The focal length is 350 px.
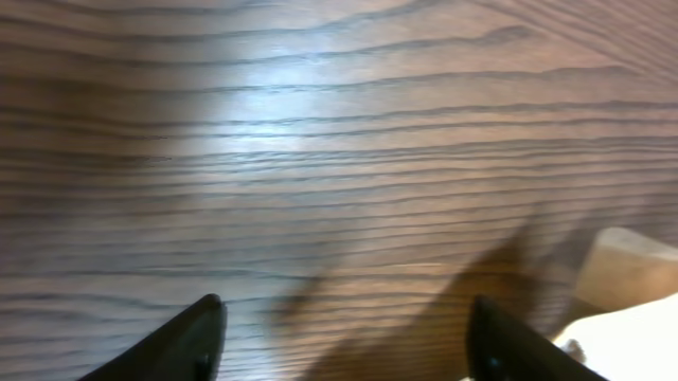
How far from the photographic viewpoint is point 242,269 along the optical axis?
134 millimetres

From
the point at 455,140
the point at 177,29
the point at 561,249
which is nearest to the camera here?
the point at 177,29

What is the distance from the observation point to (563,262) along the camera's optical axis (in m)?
0.214

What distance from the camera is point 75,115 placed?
4.02 inches

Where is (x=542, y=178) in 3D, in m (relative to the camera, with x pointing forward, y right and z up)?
(0.189, 0.112, 0.007)

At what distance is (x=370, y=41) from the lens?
132 mm

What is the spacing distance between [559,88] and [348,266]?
0.470 ft

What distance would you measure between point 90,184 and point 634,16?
269 mm

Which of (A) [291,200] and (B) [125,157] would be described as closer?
(B) [125,157]

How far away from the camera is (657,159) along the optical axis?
228mm

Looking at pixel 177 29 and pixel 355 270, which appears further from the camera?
pixel 355 270

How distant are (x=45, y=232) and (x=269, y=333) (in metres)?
0.087

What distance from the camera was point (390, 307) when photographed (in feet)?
0.548

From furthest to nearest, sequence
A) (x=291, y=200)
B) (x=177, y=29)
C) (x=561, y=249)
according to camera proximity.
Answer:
(x=561, y=249) > (x=291, y=200) > (x=177, y=29)

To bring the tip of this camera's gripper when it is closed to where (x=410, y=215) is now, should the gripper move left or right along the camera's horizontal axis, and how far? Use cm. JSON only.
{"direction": "right", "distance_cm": 3.3}

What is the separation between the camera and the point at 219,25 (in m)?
0.112

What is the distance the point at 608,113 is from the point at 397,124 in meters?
0.143

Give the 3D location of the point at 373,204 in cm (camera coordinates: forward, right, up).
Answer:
(15.0, 1.4, -0.6)

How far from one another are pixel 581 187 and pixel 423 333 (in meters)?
0.128

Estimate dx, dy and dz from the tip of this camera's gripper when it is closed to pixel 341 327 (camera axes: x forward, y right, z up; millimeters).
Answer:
(64, 2, -29)

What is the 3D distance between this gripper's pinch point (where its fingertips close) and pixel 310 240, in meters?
0.050

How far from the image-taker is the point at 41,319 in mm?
111

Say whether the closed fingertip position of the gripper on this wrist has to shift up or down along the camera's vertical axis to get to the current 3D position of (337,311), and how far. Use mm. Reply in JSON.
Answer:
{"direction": "down", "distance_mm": 21}

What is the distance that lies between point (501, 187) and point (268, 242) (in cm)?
12.2

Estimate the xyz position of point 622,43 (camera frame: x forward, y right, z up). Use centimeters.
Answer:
(18.9, 15.6, 8.2)

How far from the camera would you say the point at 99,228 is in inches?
4.38
